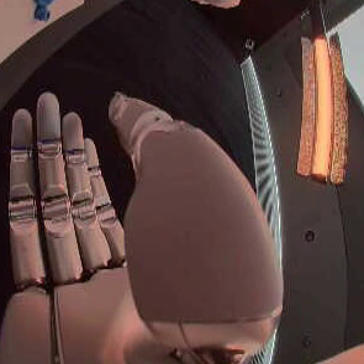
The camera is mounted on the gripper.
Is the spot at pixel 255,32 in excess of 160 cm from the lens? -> Yes.
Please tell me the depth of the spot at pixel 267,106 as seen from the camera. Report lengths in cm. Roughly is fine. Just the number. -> 199
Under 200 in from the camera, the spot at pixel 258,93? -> Yes.
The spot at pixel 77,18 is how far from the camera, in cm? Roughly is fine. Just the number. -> 26
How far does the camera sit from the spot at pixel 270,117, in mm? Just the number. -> 1889
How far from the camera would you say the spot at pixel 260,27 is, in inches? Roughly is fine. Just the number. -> 92
